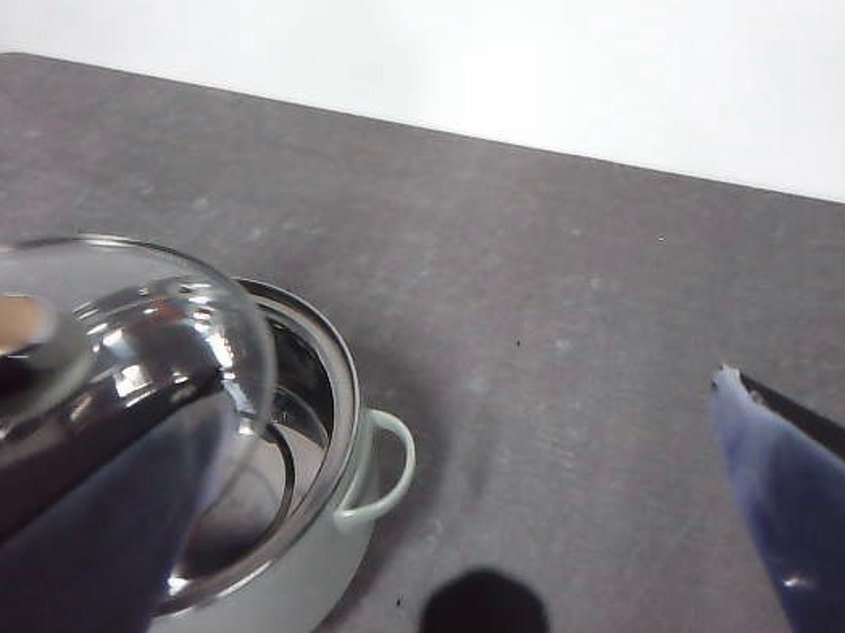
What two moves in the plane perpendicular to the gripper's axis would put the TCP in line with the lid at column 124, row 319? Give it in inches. It's 8.5 in left and 5.4 in down in the gripper's frame.
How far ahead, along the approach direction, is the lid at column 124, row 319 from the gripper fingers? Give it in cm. Approx. 29.2 cm.
